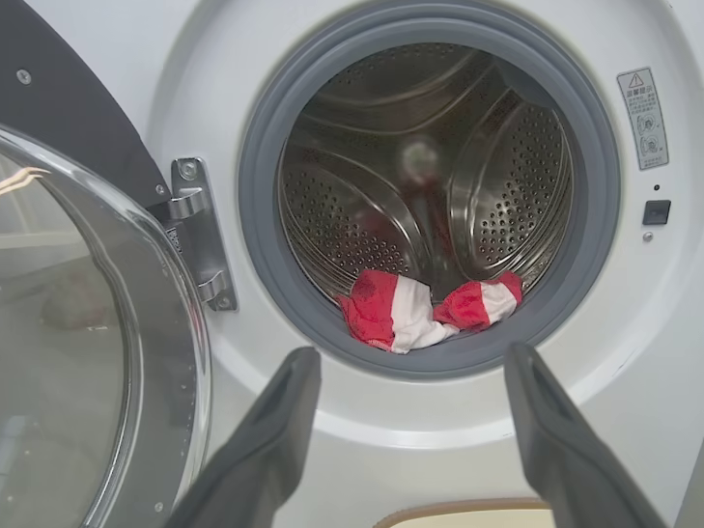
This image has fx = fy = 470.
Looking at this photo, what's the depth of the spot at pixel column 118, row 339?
I'd estimate 13 in.
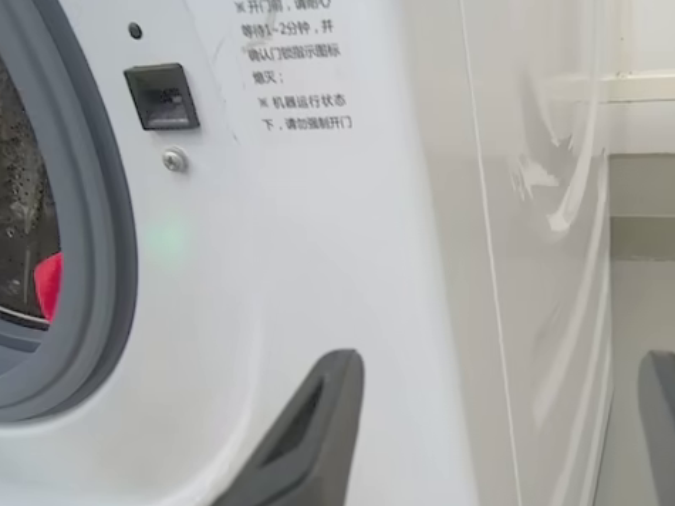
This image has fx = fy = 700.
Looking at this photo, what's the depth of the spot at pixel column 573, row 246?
I'd estimate 18 in.
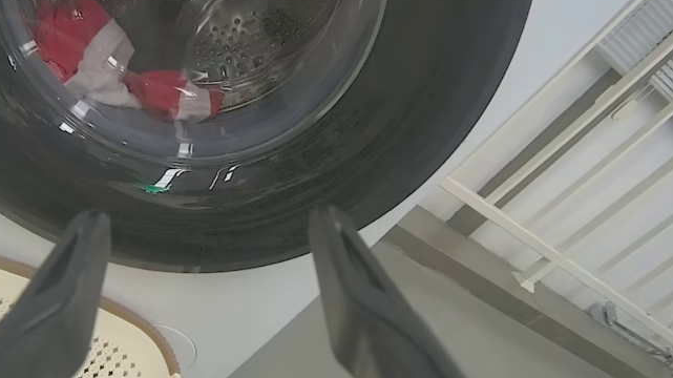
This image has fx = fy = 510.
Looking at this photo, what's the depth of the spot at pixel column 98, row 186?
I'd estimate 16 in.
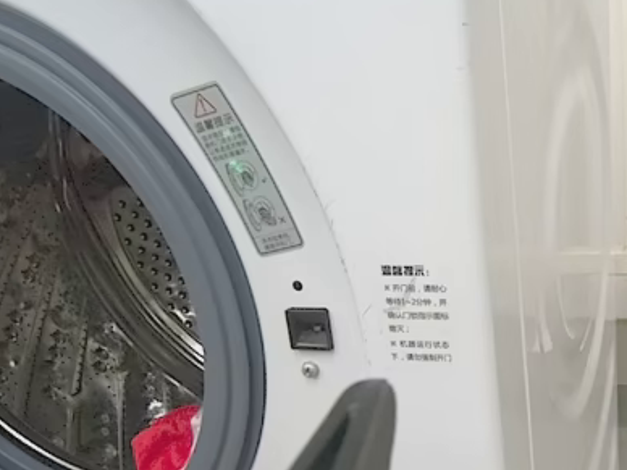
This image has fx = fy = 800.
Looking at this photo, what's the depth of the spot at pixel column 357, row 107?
I'd estimate 14 in.
